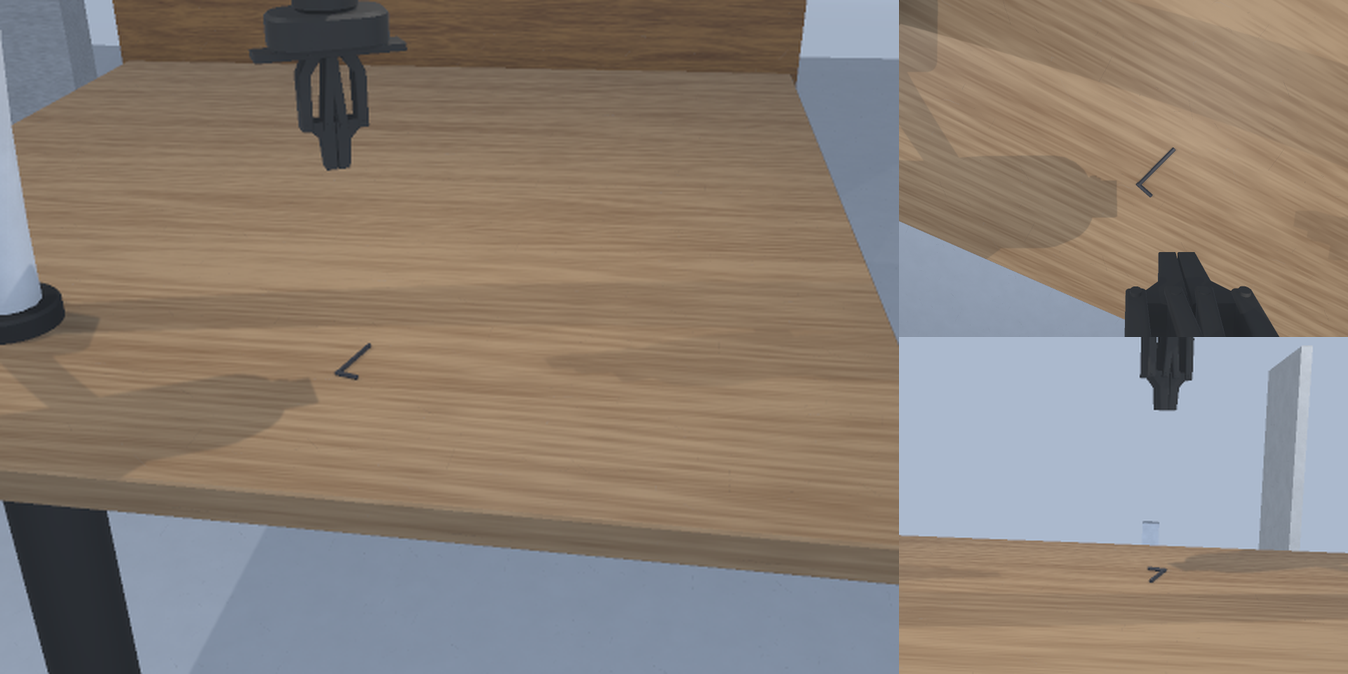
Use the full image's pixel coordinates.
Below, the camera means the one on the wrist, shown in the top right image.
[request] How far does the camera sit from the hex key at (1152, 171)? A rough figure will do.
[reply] 306 millimeters.
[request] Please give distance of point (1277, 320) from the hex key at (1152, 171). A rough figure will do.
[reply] 236 millimeters.
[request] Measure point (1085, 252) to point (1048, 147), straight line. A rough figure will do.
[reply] 123 millimeters.
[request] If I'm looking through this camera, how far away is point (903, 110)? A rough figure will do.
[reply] 298 millimeters.
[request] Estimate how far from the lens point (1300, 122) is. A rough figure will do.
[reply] 292 millimeters.
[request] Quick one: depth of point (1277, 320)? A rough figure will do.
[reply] 356 millimeters.
